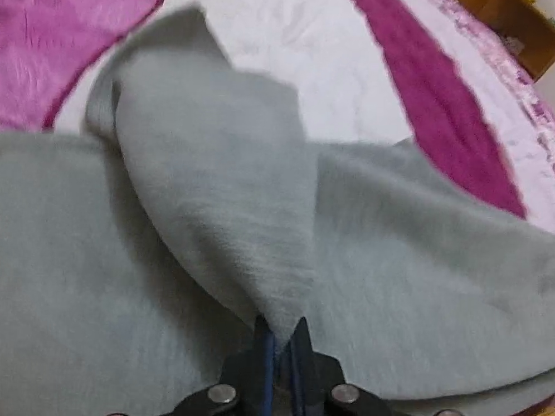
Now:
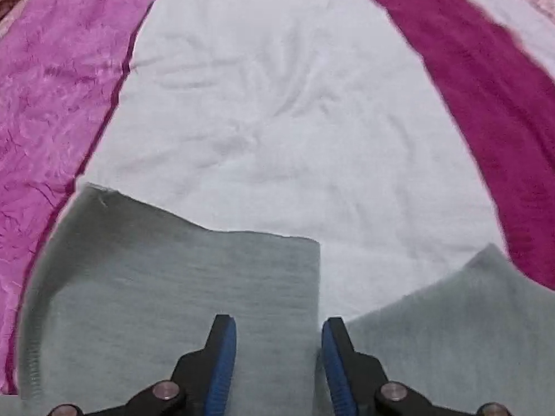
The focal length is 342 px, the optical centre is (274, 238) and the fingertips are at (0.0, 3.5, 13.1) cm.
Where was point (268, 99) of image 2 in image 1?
[275, 37]
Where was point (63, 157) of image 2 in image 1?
[113, 21]
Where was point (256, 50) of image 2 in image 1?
[270, 7]
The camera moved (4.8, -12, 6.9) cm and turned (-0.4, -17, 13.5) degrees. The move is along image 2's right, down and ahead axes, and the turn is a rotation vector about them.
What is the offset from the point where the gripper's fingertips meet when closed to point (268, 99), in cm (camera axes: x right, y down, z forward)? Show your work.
Same point in image 1: (275, 37)
Lens distortion: too large to triangulate
Depth by eye ≈ 24.4 cm
Right of the camera ≈ -0.4 cm
Down from the camera ≈ -10.5 cm
From the fingertips = (right, down, depth) - fingertips = (-0.4, -10.5, 24.4) - (0.0, 3.5, 13.1) = (-0.4, -14.0, 11.3) cm
Between the fingers? no
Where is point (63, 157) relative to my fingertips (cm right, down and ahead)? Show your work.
Same point in image 1: (113, 21)
Lens distortion: too large to triangulate
Depth by eye ≈ 23.3 cm
Right of the camera ≈ -17.1 cm
Down from the camera ≈ -6.5 cm
From the fingertips = (right, down, depth) - fingertips = (-17.1, -6.5, 23.3) - (0.0, 3.5, 13.1) = (-17.1, -10.0, 10.2) cm
Between the fingers? no
